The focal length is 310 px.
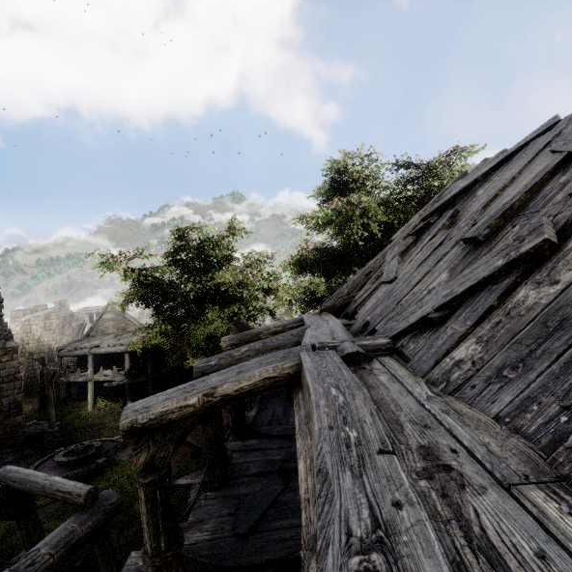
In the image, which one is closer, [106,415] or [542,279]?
[542,279]

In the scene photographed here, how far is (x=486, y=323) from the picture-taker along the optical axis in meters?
2.48

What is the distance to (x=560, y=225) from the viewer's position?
2497mm

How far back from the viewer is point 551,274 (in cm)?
230

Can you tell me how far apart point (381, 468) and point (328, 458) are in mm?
255

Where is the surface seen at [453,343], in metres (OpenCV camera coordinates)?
(1.38, 0.48, 2.59)

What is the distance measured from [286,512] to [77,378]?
89.1 ft

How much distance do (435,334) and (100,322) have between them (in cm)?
3209

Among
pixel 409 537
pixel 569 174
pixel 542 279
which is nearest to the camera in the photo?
pixel 409 537

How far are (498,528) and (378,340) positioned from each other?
8.54 ft

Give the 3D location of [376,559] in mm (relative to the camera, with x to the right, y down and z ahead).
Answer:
(277, 845, 952)

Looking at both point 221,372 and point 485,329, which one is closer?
point 485,329

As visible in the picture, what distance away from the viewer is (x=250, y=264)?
18767 mm

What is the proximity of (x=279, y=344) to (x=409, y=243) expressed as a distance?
3.44 meters

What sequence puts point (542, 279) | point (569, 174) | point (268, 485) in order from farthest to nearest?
point (268, 485) > point (569, 174) > point (542, 279)

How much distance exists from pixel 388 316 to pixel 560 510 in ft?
11.1

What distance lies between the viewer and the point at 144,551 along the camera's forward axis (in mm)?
3869

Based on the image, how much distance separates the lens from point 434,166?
1155cm

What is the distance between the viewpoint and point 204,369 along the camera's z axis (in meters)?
5.94

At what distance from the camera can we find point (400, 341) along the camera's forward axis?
353 centimetres

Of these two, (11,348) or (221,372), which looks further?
(11,348)

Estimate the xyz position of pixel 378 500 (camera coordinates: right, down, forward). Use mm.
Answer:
(356, 831, 1200)

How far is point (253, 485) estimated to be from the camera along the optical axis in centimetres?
612
